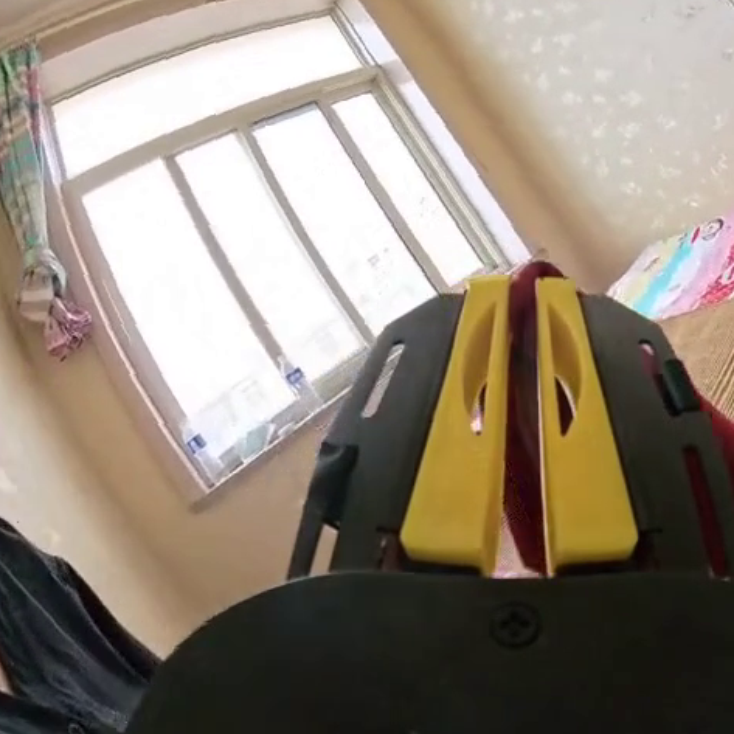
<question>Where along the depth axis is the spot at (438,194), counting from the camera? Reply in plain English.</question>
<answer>Close to 2.18 metres.</answer>
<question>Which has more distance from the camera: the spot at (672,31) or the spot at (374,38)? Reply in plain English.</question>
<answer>The spot at (374,38) is deeper.</answer>
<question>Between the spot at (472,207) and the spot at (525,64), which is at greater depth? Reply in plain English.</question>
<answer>The spot at (472,207) sits farther back.</answer>
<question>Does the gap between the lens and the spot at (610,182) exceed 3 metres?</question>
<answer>no</answer>
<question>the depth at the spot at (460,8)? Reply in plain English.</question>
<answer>The spot at (460,8) sits about 1.72 metres away.</answer>
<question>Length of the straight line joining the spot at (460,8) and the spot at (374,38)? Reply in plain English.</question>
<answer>Approximately 0.51 metres.</answer>
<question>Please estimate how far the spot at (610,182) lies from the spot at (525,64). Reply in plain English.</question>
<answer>Roughly 0.73 metres.</answer>
